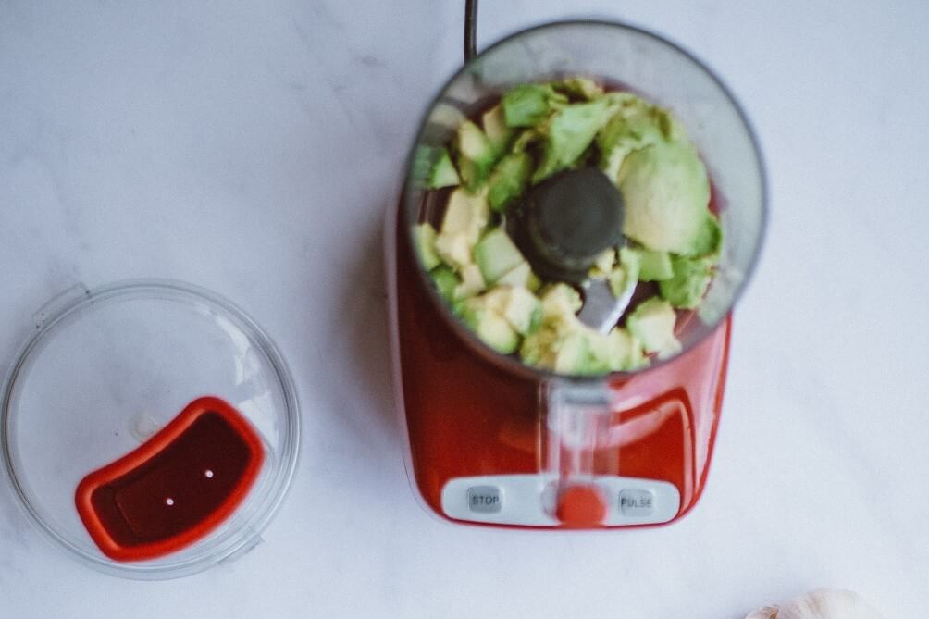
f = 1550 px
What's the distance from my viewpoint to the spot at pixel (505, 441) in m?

0.663 metres

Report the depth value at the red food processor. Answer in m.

0.650 metres

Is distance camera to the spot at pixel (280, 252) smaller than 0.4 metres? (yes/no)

No

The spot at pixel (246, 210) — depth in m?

0.729 metres

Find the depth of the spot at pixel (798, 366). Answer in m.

0.744 metres

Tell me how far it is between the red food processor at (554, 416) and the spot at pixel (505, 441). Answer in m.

0.027 metres

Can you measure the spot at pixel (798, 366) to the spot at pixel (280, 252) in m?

0.253 metres

